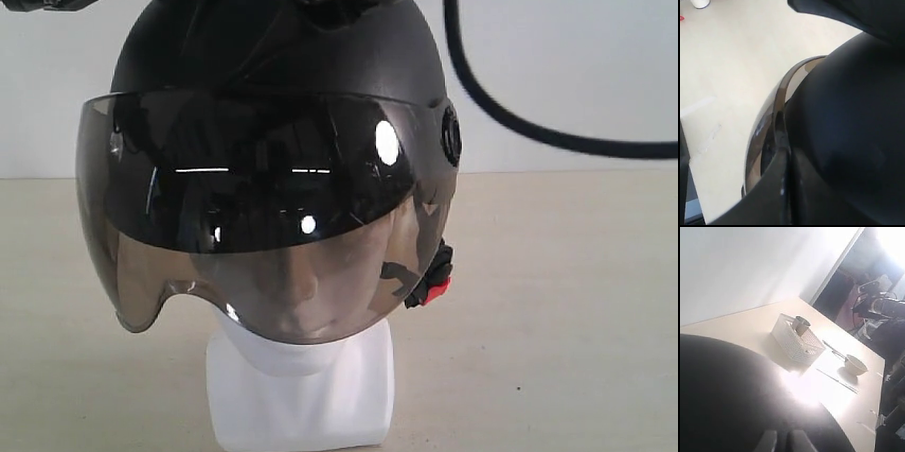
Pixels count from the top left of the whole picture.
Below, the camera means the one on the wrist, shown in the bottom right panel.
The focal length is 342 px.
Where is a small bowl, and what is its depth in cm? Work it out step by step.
Pixel: (855, 364)
Edges: (844, 360), (864, 373)
Size in the image = √((864 − 844)² + (373 − 360)²) = 24 px
Physical size ≈ 9.5 cm
Depth = focal length × physical size ÷ size in the image = 342 × 9.5 ÷ 24 = 135.4 cm
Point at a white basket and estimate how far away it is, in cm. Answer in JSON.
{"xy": [796, 338], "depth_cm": 117.6}
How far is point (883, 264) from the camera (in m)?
2.597
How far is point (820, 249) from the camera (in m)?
1.599
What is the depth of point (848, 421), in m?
1.030
